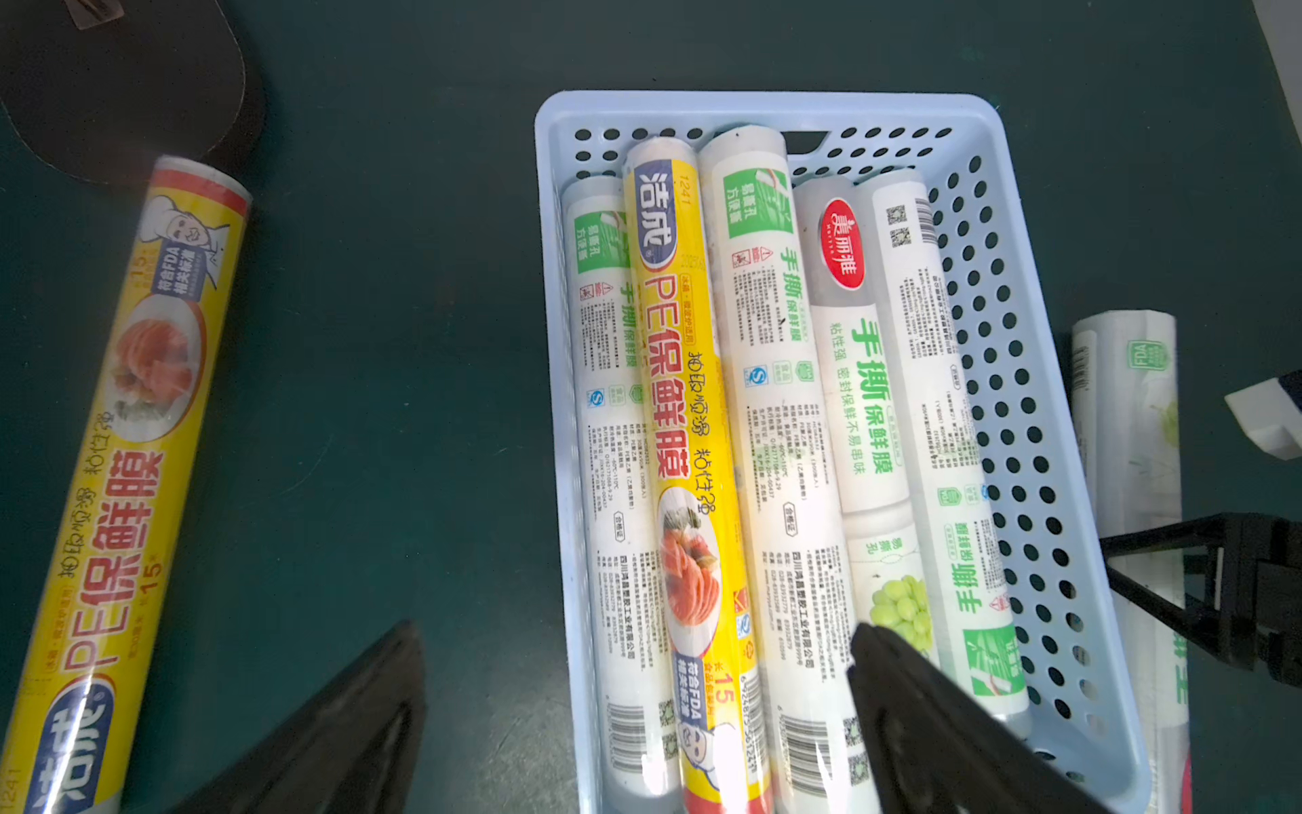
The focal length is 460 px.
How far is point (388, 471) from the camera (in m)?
0.258
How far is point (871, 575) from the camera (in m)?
0.237
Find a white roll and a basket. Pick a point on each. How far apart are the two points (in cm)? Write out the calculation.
White roll: pixel (797, 561), depth ≈ 19.5 cm
Basket: pixel (852, 133), depth ≈ 24.9 cm
Offset across the image ≈ 20.6 cm
Depth offset = 24.9 - 19.5 = 5.4 cm
Total distance = √(offset across the image² + depth offset²) = √(20.6² + 5.4²) = 21.3 cm
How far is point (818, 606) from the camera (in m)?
0.191
